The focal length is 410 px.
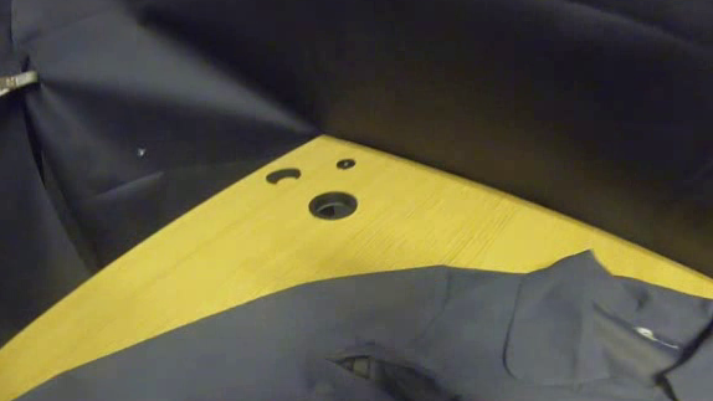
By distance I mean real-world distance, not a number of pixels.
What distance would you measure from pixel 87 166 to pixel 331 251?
0.623 m

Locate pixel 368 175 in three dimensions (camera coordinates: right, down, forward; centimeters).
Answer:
(1.5, -3.6, 50.6)

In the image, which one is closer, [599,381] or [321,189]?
[599,381]

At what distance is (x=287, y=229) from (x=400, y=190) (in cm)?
14.5

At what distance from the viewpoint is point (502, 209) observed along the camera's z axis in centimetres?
43.0

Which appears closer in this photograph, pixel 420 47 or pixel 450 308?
pixel 450 308

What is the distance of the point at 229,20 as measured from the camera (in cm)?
45.1

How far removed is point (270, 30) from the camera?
43.5 cm

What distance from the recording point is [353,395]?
0.232 m

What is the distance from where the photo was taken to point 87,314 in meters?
0.325

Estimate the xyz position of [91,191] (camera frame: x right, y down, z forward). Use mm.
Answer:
(-556, -44, 706)

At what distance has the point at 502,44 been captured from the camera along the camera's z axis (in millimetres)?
299

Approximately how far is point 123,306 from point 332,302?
0.702ft

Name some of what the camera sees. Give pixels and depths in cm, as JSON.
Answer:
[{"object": "garment", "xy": [226, 386], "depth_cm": 24.4}, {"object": "table", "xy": [450, 225], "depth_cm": 41.0}]

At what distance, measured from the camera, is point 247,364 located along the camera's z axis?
0.258m

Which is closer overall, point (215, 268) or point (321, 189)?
point (215, 268)

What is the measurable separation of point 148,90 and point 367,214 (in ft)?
1.480

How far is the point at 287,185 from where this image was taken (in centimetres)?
49.9
